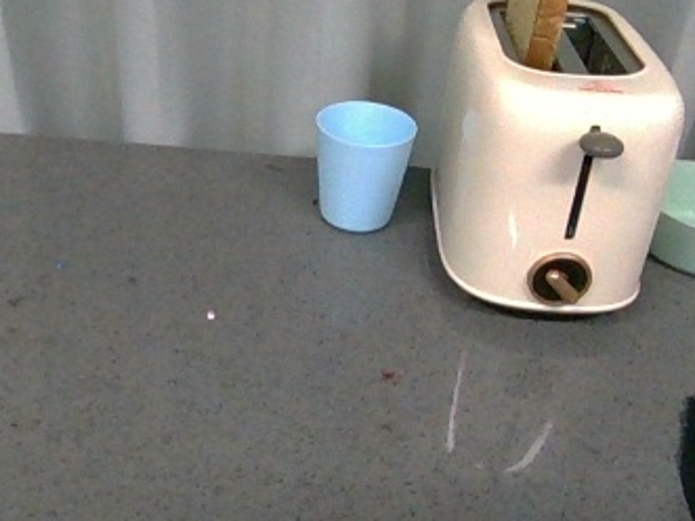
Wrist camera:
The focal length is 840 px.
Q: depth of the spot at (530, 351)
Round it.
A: Estimated at 57 cm.
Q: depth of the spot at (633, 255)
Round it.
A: Estimated at 58 cm.
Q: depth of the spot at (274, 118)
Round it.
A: Estimated at 76 cm.
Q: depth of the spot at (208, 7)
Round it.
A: Estimated at 70 cm.
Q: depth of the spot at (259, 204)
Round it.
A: Estimated at 70 cm.
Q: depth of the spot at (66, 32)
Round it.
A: Estimated at 72 cm.
